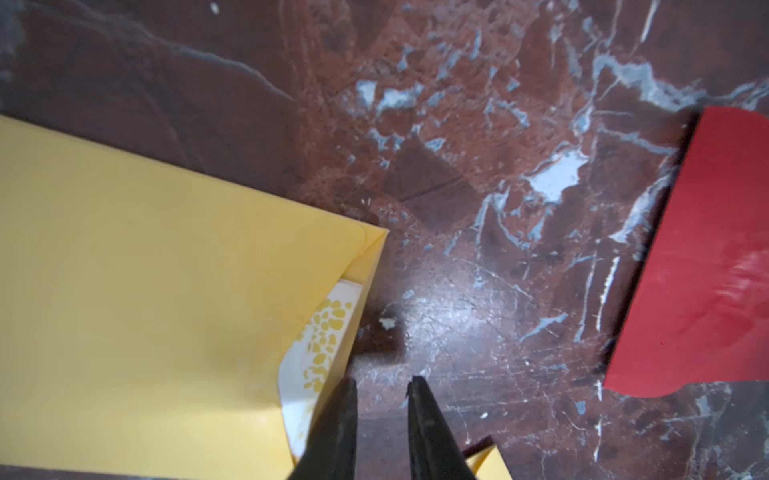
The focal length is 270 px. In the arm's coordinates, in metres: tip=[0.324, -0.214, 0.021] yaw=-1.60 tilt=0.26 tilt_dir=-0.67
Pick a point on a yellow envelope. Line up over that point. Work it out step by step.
Yellow envelope: pixel (169, 274)
Going straight down, the gripper lands at: (378, 369)
Error right in the image ≈ -0.064 m
Error up in the image ≈ 0.043 m
Image right, in the arm's axes = (cos(yaw), sin(yaw)) = (cos(-1.60), sin(-1.60)) = (-0.029, -1.000)
Image up, in the arm's axes = (-sin(yaw), cos(yaw)) = (1.000, -0.029)
Move = error right × image right + error up × image up = -0.064 × (-0.029, -1.000) + 0.043 × (1.000, -0.029) = (0.045, 0.063) m
New position = tip + move = (0.324, -0.214) + (0.045, 0.063) = (0.369, -0.151) m
Distance to move = √(0.045² + 0.063²) = 0.077 m
Already lined up (within 0.02 m)? 0.077 ≥ 0.02, so no
